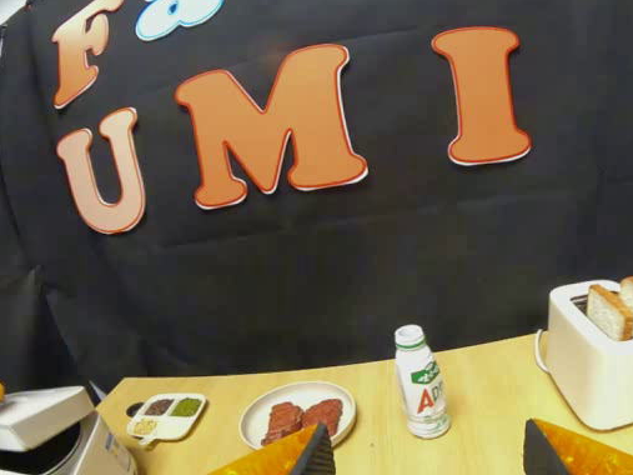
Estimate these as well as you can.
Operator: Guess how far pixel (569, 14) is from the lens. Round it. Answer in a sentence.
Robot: Measured from the camera, pixel (569, 14) is 57 centimetres away.
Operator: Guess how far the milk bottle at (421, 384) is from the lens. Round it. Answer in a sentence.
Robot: Measured from the camera, the milk bottle at (421, 384) is 47 centimetres away.
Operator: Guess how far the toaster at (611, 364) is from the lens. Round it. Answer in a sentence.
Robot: Measured from the camera, the toaster at (611, 364) is 35 centimetres away.
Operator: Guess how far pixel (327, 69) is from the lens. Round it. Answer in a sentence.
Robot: Measured from the camera, pixel (327, 69) is 72 centimetres away.
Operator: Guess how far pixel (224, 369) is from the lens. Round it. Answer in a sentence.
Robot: Measured from the camera, pixel (224, 369) is 100 centimetres away.
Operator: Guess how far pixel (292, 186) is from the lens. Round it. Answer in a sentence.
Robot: Measured from the camera, pixel (292, 186) is 80 centimetres away.
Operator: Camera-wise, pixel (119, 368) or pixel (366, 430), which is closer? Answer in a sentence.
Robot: Of pixel (119, 368) and pixel (366, 430), nearest the camera position is pixel (366, 430).
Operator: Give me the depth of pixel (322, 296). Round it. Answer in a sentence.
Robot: Measured from the camera, pixel (322, 296) is 86 centimetres away.
